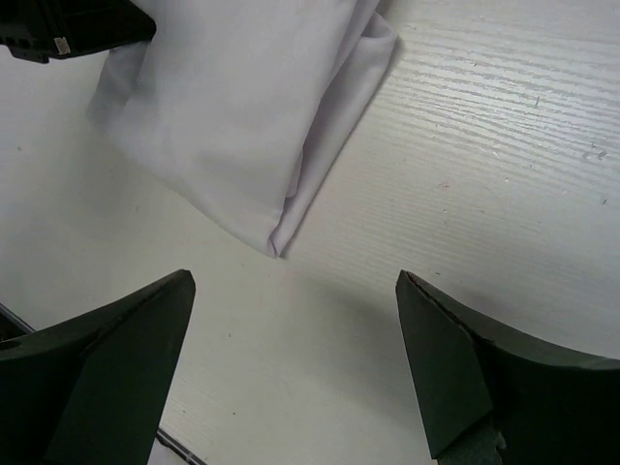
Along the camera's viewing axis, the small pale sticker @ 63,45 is 9.0 inches out.
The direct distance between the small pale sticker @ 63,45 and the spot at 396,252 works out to 9.5 inches.
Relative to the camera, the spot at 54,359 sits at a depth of 2.7 inches.
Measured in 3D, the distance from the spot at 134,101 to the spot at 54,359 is 11.2 inches.
